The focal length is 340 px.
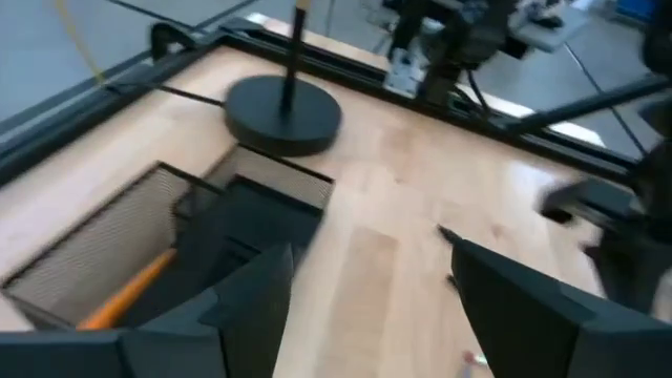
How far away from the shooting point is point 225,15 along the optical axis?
2.892 meters

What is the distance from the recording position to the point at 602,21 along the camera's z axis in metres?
5.158

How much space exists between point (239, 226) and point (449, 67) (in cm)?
40.3

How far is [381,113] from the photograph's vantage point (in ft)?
1.746

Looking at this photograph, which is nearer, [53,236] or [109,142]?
[53,236]

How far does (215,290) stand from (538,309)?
0.066m

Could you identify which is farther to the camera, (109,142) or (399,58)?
(399,58)

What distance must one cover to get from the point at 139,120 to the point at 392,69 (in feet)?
1.350

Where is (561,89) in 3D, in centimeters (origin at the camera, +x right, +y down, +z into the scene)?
(217.4, -100.5, 328.8)

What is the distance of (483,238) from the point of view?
0.388 m

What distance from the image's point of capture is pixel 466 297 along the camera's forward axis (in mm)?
96

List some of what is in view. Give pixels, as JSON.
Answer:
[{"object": "orange pencil", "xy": [129, 296]}]

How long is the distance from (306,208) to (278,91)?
192mm

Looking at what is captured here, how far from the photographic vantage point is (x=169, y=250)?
0.229 meters

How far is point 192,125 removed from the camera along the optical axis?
1.333 ft

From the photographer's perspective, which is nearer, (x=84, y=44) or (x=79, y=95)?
(x=79, y=95)

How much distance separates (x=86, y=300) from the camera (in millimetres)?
178

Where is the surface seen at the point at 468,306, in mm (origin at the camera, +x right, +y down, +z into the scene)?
(36, 32, 95)
